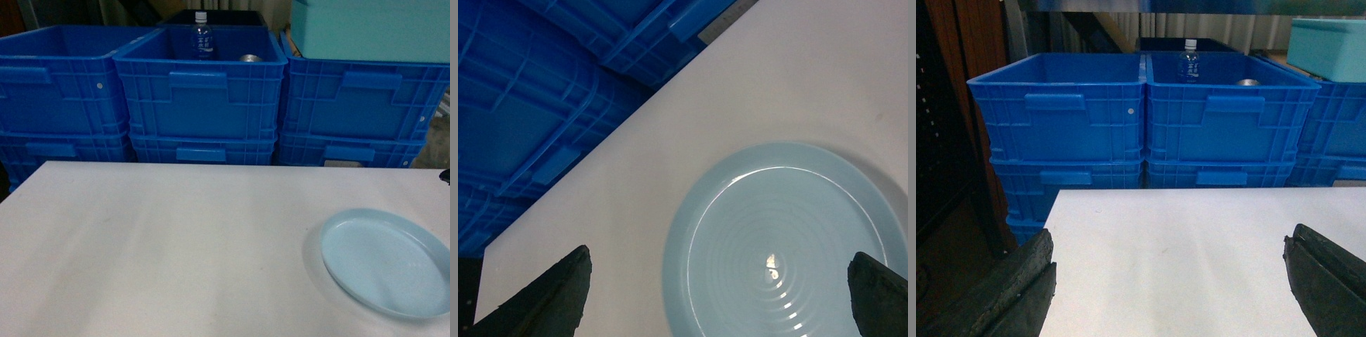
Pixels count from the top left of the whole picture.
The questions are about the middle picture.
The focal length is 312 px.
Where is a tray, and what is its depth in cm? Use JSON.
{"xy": [786, 259], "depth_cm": 22.5}
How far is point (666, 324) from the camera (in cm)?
28.3
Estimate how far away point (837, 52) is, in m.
0.245
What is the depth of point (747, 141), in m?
0.277
